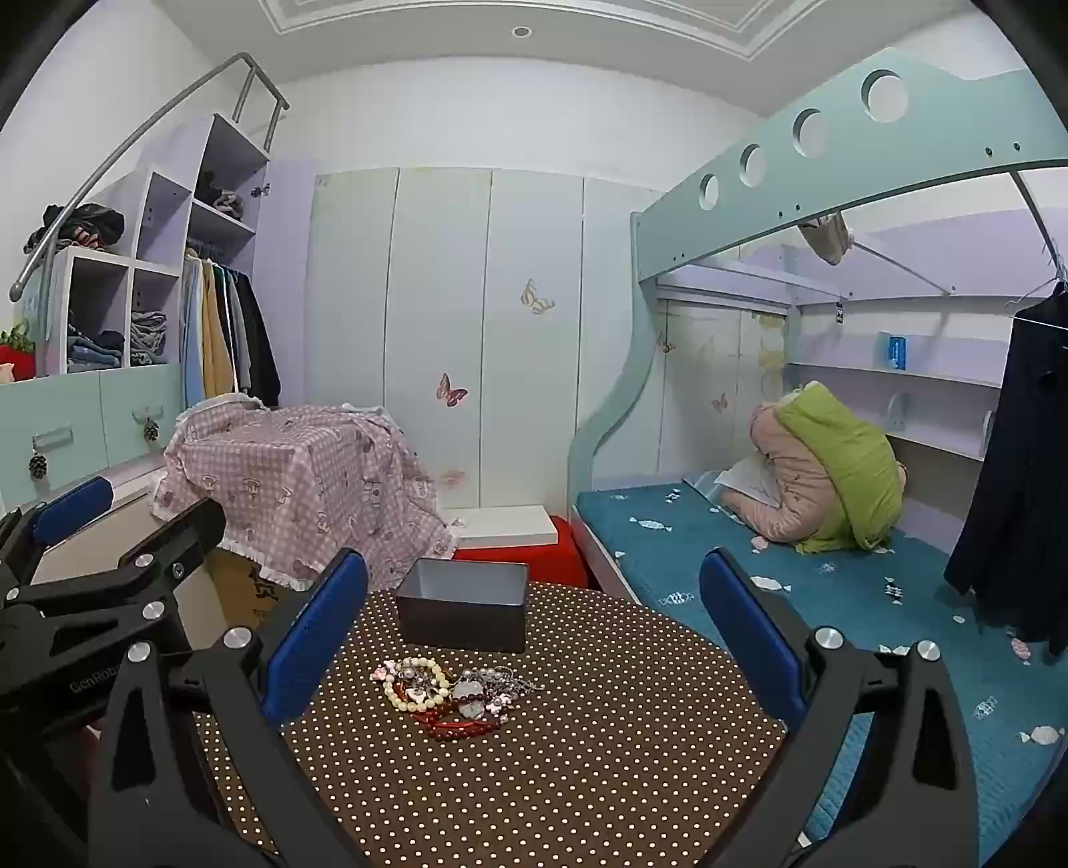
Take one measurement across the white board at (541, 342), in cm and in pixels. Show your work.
Physical size ≈ 38.7 cm
Edges: (483, 340), (578, 344)
Apparent size = √((578 − 483)² + (344 − 340)²) = 95 px
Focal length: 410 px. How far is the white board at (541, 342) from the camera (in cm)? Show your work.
Depth = focal length × physical size / apparent size = 410 × 38.7 / 95 = 167.0 cm
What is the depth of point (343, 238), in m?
1.43
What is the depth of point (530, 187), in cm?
151.8
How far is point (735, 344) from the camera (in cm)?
176.0
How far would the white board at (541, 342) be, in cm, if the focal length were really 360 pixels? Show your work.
Depth = focal length × physical size / apparent size = 360 × 38.7 / 95 = 146.7 cm
